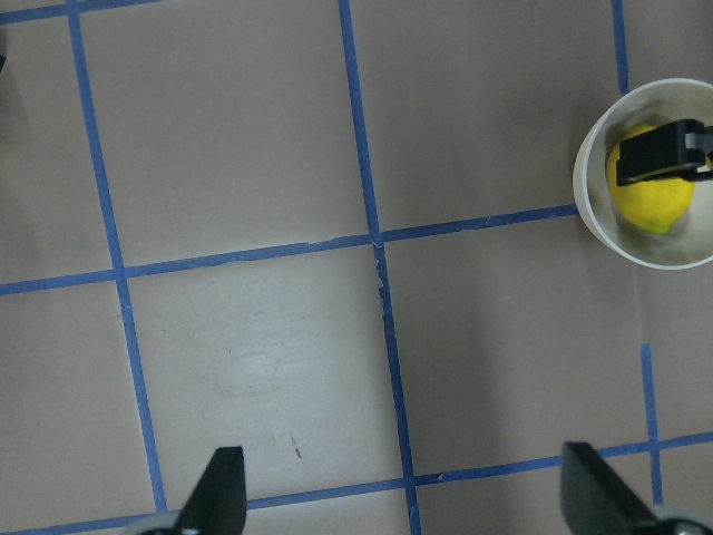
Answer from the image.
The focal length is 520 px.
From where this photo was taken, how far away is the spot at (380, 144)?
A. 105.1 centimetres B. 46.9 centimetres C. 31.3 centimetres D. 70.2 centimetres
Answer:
B. 46.9 centimetres
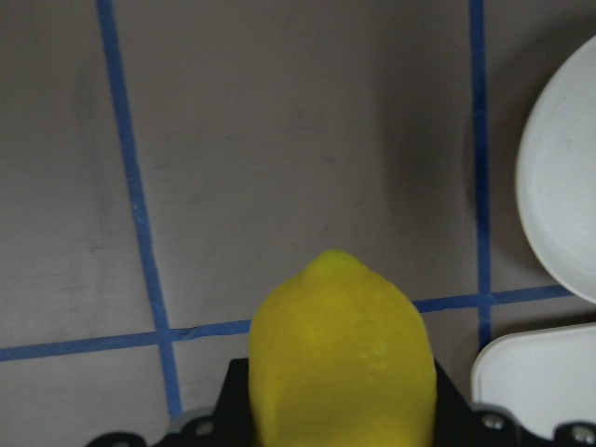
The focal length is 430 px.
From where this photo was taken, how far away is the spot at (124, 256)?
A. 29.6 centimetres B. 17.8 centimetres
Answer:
A. 29.6 centimetres
